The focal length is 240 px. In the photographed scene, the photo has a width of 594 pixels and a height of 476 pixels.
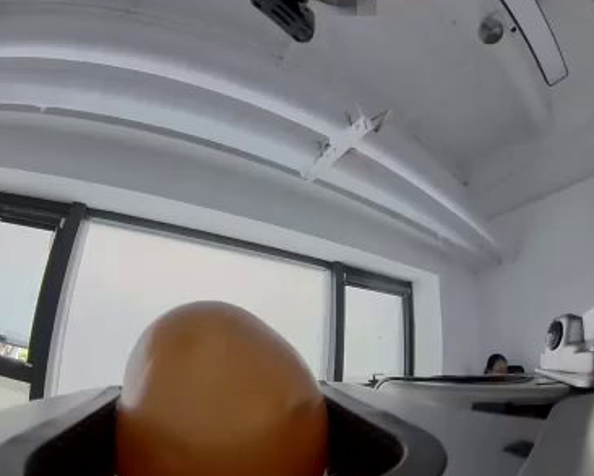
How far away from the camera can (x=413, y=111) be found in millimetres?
1223

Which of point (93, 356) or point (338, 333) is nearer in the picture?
point (93, 356)

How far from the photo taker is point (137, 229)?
1.106 meters

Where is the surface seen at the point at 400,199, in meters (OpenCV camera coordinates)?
(0.569, -0.216, 1.387)

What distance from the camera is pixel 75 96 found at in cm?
59.4

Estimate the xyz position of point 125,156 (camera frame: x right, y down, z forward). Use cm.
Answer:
(-73.0, -38.9, 89.5)

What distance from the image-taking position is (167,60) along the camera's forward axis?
2.021 ft

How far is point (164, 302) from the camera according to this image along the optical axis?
1.100 m

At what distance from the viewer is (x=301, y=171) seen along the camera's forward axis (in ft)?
3.856

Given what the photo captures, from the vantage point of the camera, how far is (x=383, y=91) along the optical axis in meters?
1.124

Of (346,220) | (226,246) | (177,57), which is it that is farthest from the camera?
(346,220)

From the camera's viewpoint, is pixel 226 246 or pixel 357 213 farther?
pixel 357 213

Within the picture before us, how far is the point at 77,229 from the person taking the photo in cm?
87.5

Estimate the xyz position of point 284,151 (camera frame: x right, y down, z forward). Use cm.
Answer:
(-4.2, -36.8, 104.7)

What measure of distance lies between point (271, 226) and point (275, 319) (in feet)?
1.924

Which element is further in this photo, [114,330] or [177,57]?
[114,330]

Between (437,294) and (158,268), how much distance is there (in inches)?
81.46

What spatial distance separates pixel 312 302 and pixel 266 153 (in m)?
1.018

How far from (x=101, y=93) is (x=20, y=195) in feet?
2.581

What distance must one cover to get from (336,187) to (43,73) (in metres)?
1.411

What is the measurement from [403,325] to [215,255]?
5.561 ft

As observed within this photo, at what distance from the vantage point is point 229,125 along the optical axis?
888 mm

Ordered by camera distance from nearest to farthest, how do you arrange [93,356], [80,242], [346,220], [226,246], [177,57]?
[177,57], [93,356], [80,242], [226,246], [346,220]
